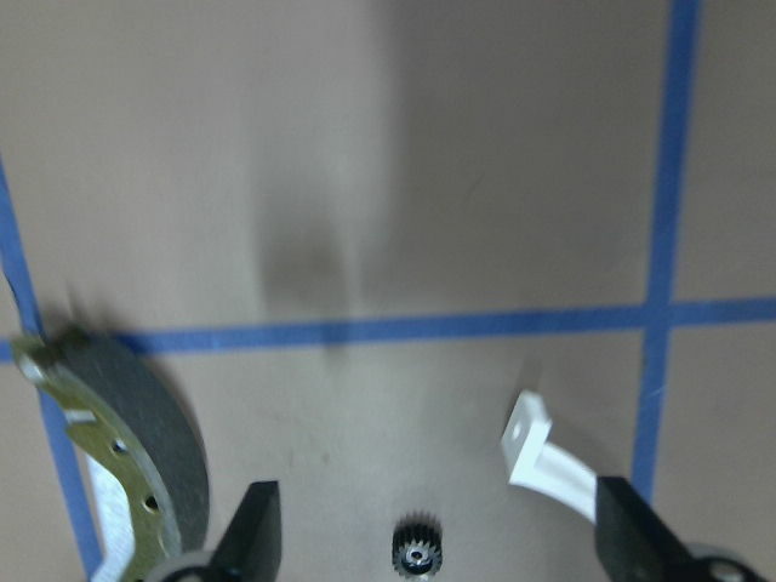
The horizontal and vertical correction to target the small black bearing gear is 0.2 centimeters left and 5.6 centimeters down.
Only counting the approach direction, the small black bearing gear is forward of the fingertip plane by 7.3 centimeters.
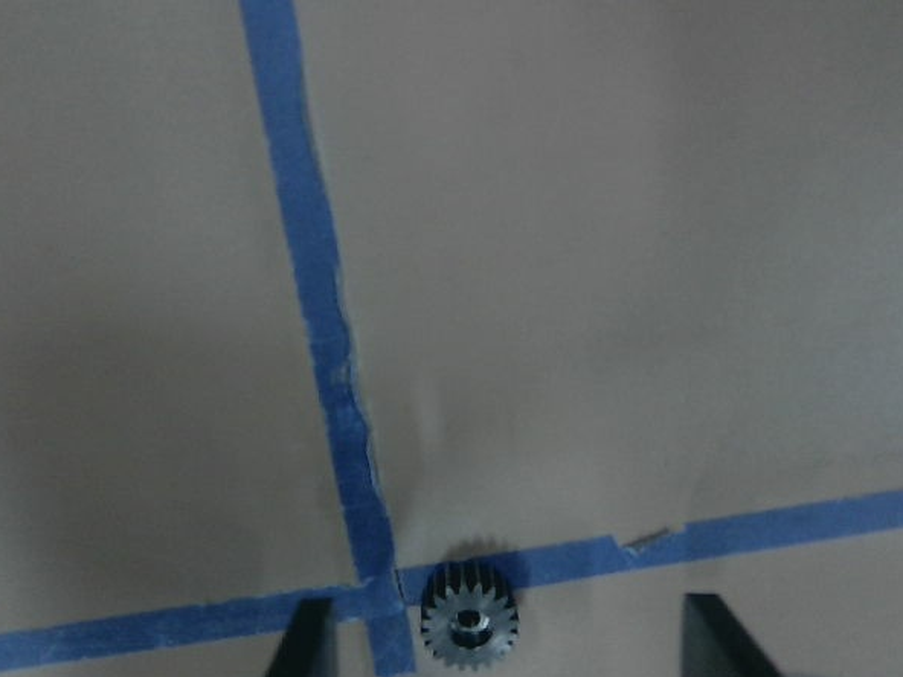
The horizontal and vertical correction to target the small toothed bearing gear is 0.8 centimeters left and 0.2 centimeters up.
